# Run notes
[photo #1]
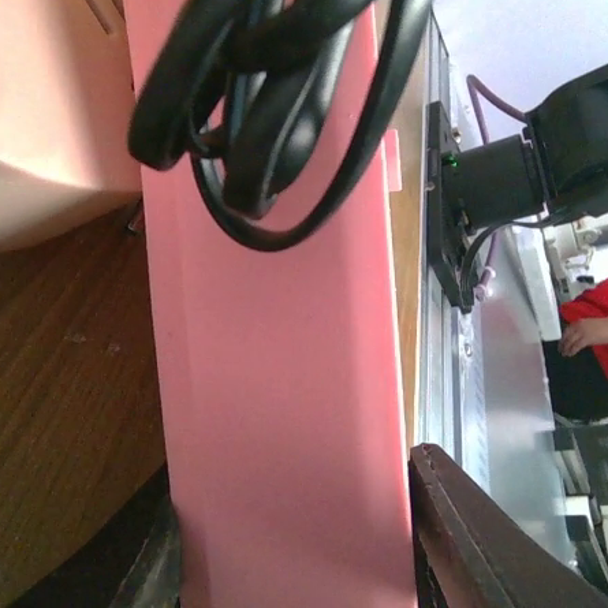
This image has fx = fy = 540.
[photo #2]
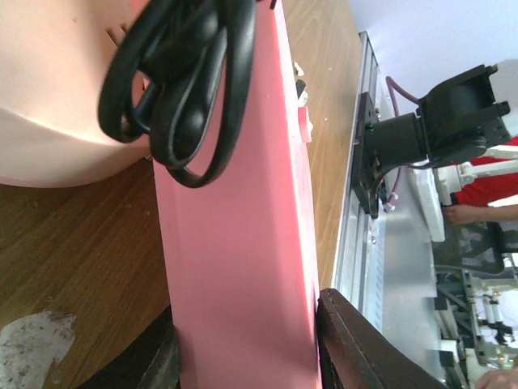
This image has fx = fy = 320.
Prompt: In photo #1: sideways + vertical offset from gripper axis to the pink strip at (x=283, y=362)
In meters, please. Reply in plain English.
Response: Depth aside, aligning with the pink strip at (x=283, y=362) needs a move of 0.004 m left and 0.032 m up.

